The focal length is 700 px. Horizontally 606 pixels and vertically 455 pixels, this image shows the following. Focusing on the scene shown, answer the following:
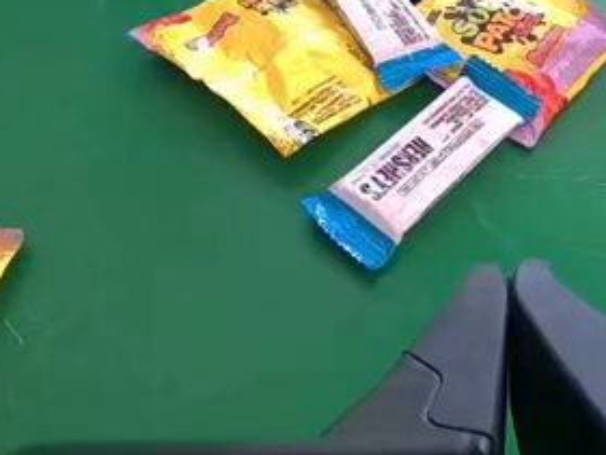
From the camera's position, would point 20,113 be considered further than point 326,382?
Yes

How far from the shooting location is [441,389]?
0.065 m

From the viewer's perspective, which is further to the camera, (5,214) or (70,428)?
(5,214)

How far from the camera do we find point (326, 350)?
209 mm

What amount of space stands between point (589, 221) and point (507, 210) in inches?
1.14

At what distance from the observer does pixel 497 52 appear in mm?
258

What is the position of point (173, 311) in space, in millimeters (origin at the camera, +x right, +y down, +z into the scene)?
(-36, 24, 218)

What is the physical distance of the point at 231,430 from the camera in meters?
0.200

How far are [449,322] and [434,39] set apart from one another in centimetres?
19.9

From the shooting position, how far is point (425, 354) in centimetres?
7.3

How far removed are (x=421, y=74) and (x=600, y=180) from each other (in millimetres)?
76

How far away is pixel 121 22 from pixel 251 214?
0.336 feet

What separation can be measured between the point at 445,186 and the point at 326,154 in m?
0.044

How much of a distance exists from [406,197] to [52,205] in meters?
0.112

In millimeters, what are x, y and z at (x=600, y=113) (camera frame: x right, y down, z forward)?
(115, -44, 251)

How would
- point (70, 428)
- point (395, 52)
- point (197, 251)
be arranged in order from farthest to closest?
point (395, 52) → point (197, 251) → point (70, 428)

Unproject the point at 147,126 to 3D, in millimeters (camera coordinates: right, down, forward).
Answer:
(-52, -36, 254)

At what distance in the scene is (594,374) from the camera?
65 millimetres

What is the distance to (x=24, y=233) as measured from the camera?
0.766 ft

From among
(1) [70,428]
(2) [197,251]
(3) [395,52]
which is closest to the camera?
(1) [70,428]

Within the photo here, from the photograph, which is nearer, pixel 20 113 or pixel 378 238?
pixel 378 238

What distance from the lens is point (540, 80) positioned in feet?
0.822

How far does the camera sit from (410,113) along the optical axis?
253 mm
